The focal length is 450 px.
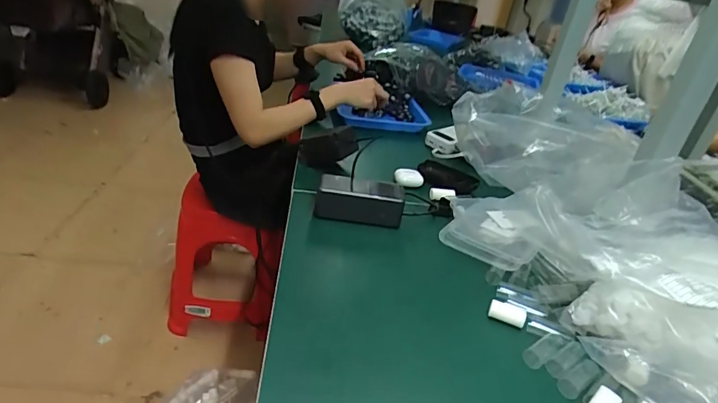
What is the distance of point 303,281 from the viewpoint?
579mm

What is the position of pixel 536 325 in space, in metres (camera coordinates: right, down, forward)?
(0.211, 0.148, 0.533)

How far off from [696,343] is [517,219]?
0.291 meters

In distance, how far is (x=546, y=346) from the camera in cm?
49.7

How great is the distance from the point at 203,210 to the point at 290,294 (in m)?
0.723

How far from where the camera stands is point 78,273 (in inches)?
61.52

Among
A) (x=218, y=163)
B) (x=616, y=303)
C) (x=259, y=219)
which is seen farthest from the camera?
(x=259, y=219)

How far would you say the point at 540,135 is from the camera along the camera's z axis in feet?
2.669

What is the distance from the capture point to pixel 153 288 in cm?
146.9

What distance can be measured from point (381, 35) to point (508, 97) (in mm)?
1429

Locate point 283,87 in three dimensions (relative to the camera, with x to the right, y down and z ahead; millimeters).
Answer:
(-231, -347, 1363)

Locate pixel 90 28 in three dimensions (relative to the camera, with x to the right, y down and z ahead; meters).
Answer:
(-1.315, -0.848, 2.197)

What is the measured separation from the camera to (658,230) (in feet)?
1.804

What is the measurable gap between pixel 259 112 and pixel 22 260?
3.655 feet

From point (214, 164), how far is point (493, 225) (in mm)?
628

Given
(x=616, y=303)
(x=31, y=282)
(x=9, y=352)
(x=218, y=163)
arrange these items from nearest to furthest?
(x=616, y=303)
(x=218, y=163)
(x=9, y=352)
(x=31, y=282)

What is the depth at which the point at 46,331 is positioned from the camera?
4.320ft

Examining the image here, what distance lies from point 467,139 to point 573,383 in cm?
52.6

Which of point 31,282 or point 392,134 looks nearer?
point 392,134

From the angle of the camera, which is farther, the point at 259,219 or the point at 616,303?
the point at 259,219

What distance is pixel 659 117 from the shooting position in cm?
54.9

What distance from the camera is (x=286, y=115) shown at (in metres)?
0.985

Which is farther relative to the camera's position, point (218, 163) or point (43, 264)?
point (43, 264)
